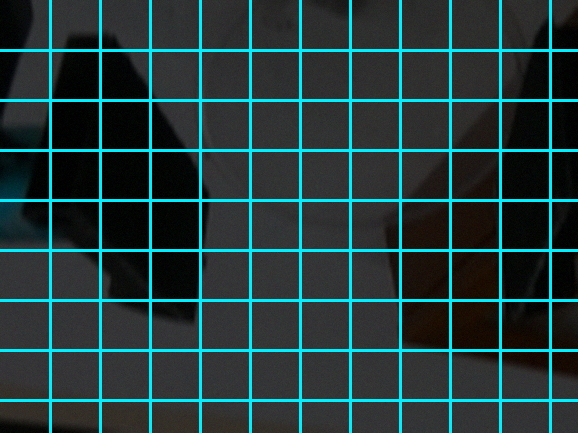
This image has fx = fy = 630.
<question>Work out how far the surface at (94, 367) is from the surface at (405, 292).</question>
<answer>20 cm</answer>
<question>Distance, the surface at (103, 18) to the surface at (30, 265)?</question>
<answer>13 cm</answer>
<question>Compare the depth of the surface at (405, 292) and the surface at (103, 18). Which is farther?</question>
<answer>the surface at (405, 292)</answer>
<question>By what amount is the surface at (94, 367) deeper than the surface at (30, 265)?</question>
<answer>7 cm</answer>
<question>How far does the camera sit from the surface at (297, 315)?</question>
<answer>34 cm</answer>
